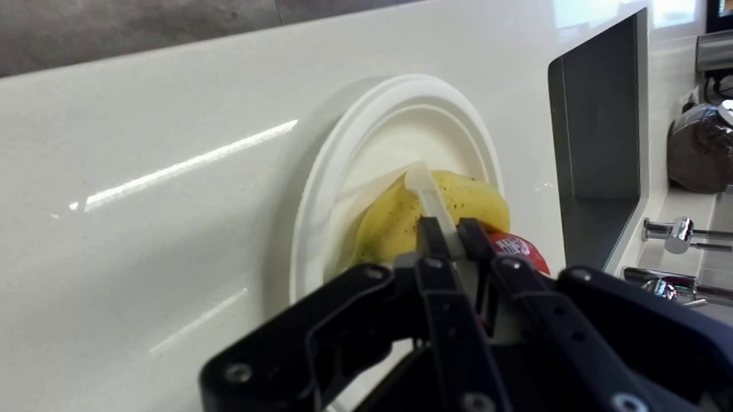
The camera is 17.7 centimetres above the counter.
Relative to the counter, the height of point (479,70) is 0.0 centimetres.
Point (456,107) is 1.6 centimetres above the counter.
